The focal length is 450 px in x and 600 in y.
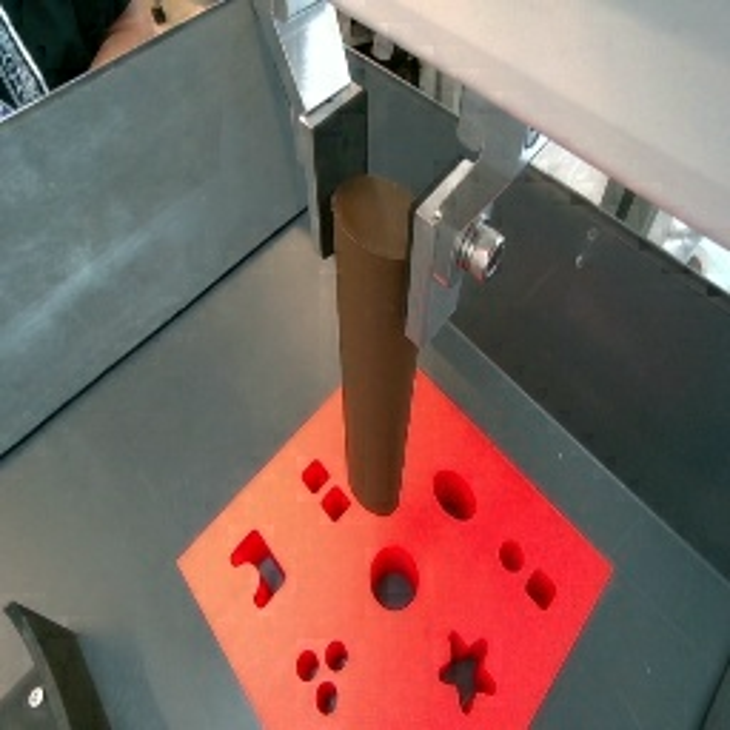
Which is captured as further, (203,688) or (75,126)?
(75,126)

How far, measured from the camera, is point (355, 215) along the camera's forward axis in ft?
0.455

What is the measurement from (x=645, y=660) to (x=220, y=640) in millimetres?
318

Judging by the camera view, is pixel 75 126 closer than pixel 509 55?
No

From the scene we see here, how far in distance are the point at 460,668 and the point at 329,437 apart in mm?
164

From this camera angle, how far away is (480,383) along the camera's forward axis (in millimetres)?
454

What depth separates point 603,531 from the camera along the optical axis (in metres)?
0.381

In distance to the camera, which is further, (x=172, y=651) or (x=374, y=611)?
(x=172, y=651)

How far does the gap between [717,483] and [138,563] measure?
1.563 ft

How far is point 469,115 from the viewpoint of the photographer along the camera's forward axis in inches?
4.38

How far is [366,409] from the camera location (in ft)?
0.590

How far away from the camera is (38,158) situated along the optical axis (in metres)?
0.456

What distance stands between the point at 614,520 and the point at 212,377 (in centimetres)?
40.0

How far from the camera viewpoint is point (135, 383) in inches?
18.76

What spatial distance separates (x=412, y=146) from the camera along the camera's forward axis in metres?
0.436

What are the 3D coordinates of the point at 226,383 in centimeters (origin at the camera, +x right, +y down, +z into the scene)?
(-13.7, 1.5, 47.0)

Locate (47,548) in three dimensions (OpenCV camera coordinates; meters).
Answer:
(-0.280, 0.125, 0.399)

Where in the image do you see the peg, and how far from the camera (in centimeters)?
[372,357], 15.9 centimeters
